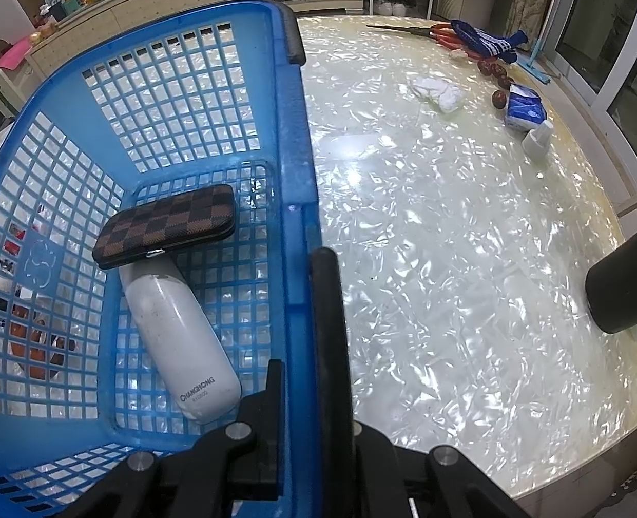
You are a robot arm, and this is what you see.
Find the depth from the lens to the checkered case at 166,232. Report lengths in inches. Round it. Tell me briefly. Roughly 7 in.
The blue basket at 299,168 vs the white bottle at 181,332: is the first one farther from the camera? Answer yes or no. No.
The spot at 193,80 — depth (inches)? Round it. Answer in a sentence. Its depth is about 7 in.
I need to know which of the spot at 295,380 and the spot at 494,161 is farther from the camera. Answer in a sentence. The spot at 494,161 is further away.
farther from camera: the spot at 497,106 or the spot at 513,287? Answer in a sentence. The spot at 497,106 is the farther one.
